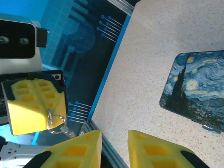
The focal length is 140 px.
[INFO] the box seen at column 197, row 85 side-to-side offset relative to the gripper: 6.0 inches right
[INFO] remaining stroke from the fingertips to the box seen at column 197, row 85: 6.0 inches
